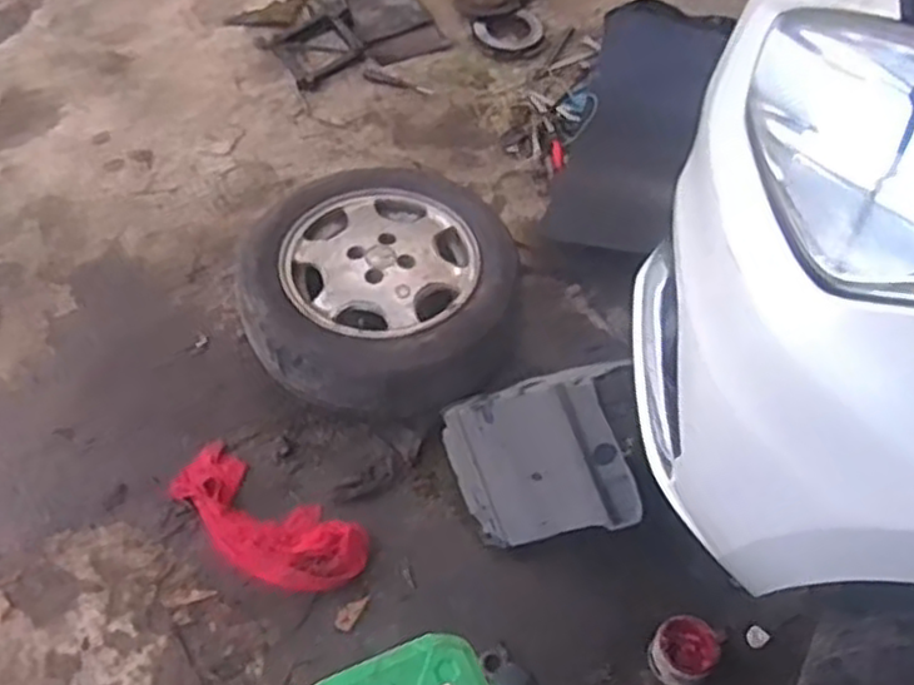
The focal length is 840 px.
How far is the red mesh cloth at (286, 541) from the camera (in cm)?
151.7
